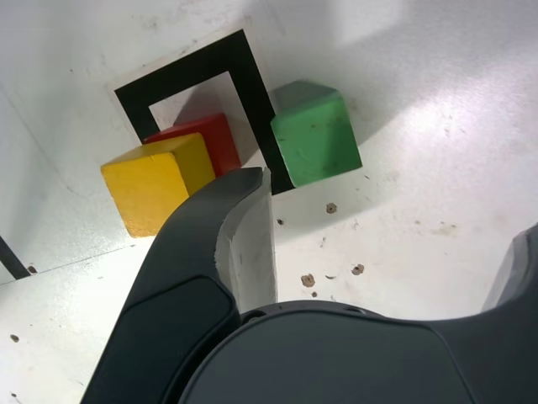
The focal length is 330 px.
Where is the narrow black strip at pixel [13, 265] located with respect to the camera? Answer as x, y, z in centimeters, with axes x right, y down, z forward.
Answer: [-23.4, 5.8, 30.0]
